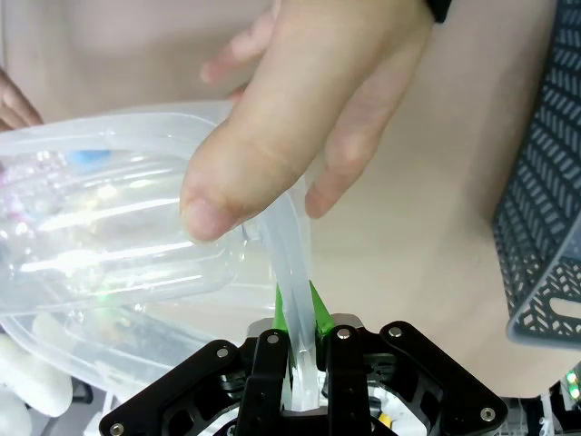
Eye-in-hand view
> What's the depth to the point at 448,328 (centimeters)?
37.5 cm
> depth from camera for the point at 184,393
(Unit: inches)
3.4 in
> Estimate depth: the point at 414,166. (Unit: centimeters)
27.1 cm
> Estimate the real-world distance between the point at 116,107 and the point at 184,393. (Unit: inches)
12.7 in
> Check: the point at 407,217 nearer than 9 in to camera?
no
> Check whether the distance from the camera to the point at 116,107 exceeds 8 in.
yes
